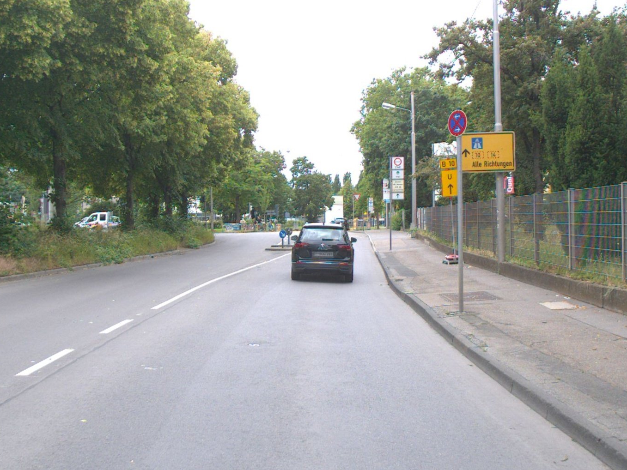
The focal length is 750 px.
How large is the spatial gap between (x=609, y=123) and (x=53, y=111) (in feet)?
68.9

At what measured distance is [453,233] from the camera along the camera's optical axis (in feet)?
102

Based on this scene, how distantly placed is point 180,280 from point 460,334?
11.6 meters

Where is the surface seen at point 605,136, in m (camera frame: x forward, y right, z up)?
(14.79, 5.74, 1.84)

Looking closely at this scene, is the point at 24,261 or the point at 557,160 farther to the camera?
the point at 24,261

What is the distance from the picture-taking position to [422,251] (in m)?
34.3

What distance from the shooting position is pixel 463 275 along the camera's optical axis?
20.3 m

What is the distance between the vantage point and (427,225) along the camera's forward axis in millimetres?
41718

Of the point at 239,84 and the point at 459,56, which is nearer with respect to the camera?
the point at 459,56

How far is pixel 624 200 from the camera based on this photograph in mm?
11921

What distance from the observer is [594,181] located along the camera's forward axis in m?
14.7

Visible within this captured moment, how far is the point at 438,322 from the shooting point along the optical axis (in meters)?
12.0

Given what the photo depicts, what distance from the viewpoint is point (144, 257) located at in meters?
31.6

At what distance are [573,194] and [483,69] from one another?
10601mm

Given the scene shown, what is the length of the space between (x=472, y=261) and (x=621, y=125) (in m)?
10.3

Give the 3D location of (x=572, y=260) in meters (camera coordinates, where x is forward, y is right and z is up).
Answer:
(14.60, 5.02, -0.48)

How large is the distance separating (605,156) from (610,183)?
1.76 feet

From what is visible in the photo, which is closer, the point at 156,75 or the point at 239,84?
the point at 156,75

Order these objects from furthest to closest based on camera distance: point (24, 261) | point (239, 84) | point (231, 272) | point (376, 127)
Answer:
point (376, 127), point (239, 84), point (231, 272), point (24, 261)

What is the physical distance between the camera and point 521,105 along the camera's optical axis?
23.1 meters

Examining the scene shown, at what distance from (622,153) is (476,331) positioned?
646 cm

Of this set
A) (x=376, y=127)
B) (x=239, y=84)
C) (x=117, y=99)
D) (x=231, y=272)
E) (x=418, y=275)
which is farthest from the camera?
(x=376, y=127)

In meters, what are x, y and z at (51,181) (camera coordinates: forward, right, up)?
(34.93, -12.38, 2.42)
